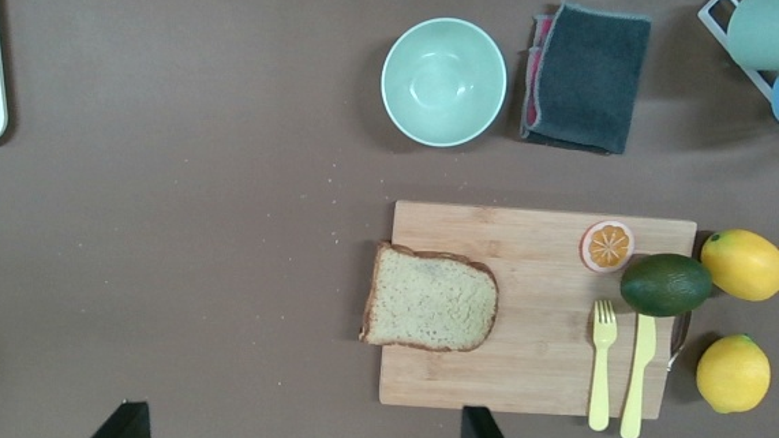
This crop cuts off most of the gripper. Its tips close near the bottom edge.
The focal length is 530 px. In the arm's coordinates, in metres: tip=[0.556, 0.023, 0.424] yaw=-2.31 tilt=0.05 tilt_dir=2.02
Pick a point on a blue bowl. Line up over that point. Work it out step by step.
Blue bowl: pixel (444, 73)
Spot straight below the gripper: (339, 216)
Error right in the image: about 0.109 m
Error up in the image: about 0.148 m
Image right, in the arm's axes = (cos(yaw), sin(yaw)) = (cos(-2.31), sin(-2.31)) = (-0.674, -0.739)
Image up, in the arm's axes = (-sin(yaw), cos(yaw)) = (0.739, -0.674)
Move = error right * image right + error up * image up = 0.109 * (-0.674, -0.739) + 0.148 * (0.739, -0.674) = (0.036, -0.180) m
Goal = tip + move = (0.556, 0.023) + (0.036, -0.180) = (0.592, -0.157) m
Distance to move = sqrt(0.036^2 + (-0.180)^2) = 0.184 m
Lined up to begin with (within 0.02 m)? 0.184 >= 0.02, so no
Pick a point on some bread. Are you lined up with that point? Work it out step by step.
Bread: pixel (431, 302)
Spot straight below the gripper: (339, 216)
Error right in the image: about 0.098 m
Error up in the image: about -0.091 m
Image right, in the arm's axes = (cos(yaw), sin(yaw)) = (cos(-2.31), sin(-2.31)) = (-0.674, -0.739)
Image up, in the arm's axes = (-sin(yaw), cos(yaw)) = (0.739, -0.674)
Move = error right * image right + error up * image up = 0.098 * (-0.674, -0.739) + (-0.091) * (0.739, -0.674) = (-0.133, -0.011) m
Goal = tip + move = (0.556, 0.023) + (-0.133, -0.011) = (0.423, 0.012) m
Distance to move = sqrt((-0.133)^2 + (-0.011)^2) = 0.133 m
Lined up (within 0.02 m)? 0.133 >= 0.02, so no
